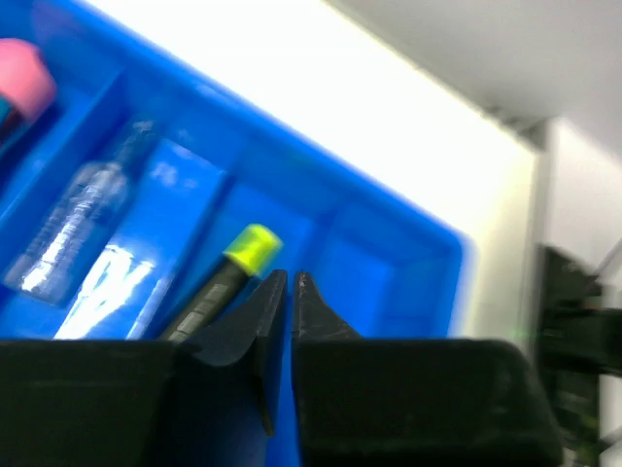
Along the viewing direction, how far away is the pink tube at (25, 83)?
Around 22.8 cm.
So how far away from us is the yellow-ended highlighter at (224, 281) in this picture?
Around 26.5 cm.
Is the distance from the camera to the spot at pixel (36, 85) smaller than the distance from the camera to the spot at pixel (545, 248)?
Yes.
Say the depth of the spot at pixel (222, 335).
Around 8.4 cm.
